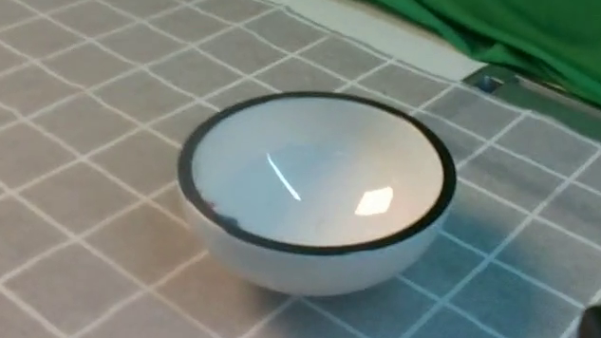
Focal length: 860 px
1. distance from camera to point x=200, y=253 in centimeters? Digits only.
38.1
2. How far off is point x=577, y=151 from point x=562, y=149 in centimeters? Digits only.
0.8
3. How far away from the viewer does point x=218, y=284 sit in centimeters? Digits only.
36.6
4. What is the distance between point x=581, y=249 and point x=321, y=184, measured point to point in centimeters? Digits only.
12.4
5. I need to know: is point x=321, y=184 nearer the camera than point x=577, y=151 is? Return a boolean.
true
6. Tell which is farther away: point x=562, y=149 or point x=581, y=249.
point x=562, y=149
